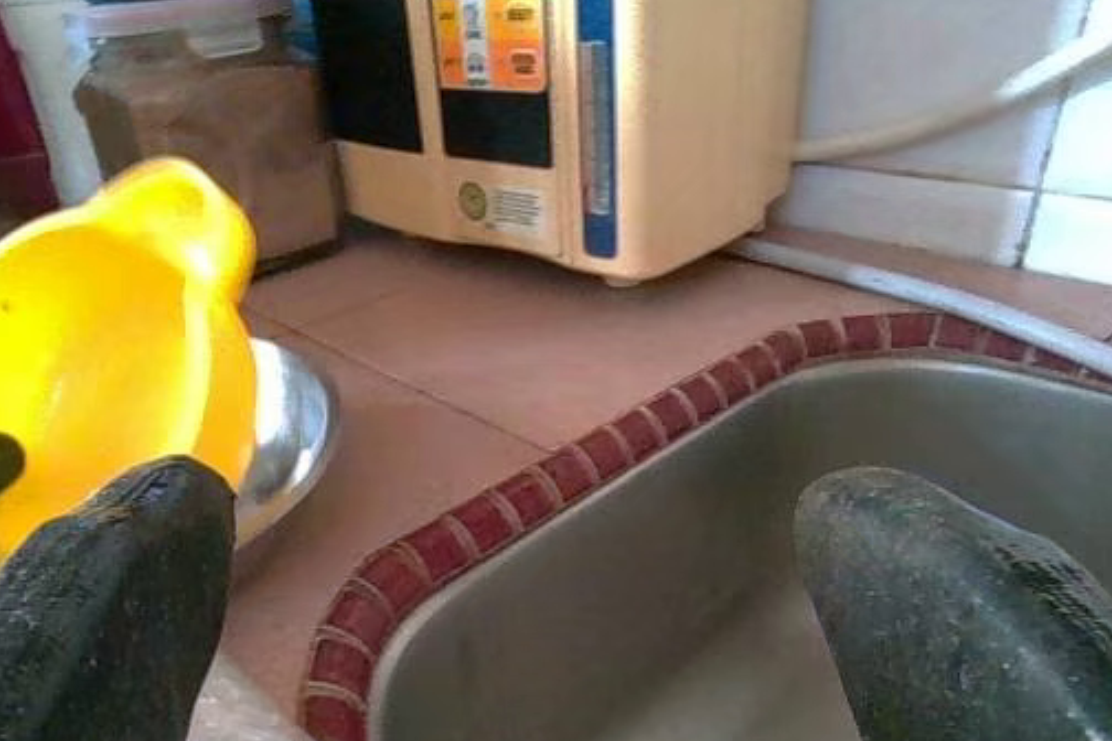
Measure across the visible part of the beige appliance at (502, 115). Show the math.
Actual span ≈ 24.1 cm
Opposite edges: (332, 115), (795, 115)
Span in the image = 795 - 332 = 463 px
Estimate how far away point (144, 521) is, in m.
0.079
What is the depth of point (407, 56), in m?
0.422
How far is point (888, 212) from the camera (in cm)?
43.7
